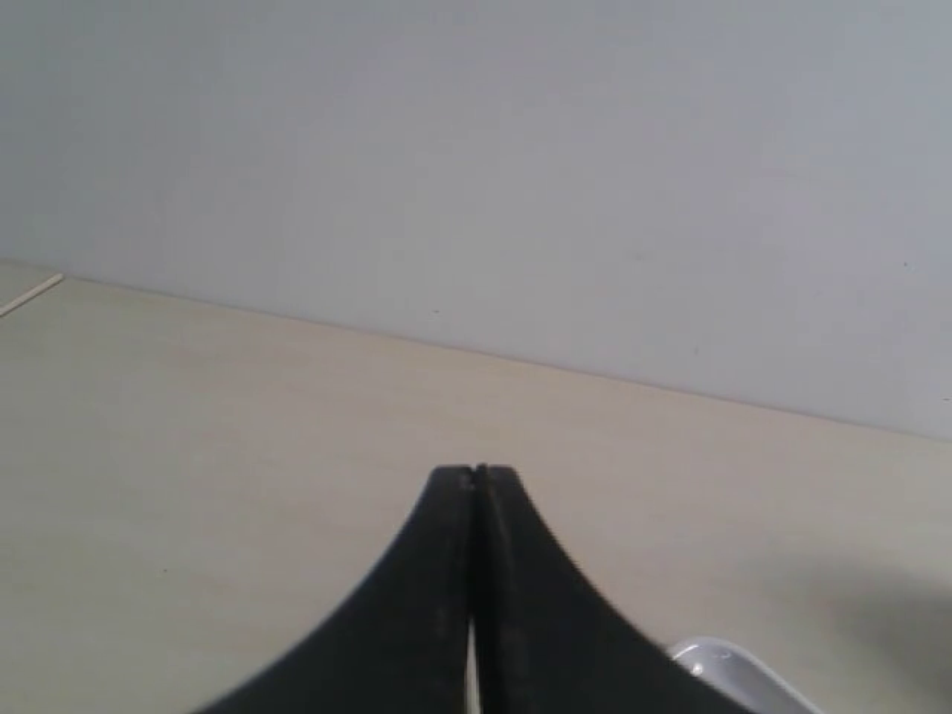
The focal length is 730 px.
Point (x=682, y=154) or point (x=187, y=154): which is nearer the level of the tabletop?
Point (x=187, y=154).

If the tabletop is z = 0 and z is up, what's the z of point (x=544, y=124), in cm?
About 22.4cm.

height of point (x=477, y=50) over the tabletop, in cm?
About 27.0cm.

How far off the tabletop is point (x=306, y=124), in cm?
About 18.6cm.

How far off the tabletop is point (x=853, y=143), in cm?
About 25.5cm.

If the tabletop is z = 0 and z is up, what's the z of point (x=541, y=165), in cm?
About 19.0cm.

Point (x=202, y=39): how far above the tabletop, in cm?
About 23.7cm.

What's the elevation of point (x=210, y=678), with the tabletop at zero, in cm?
About 0.0cm.

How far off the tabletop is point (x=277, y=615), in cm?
About 0.0cm.

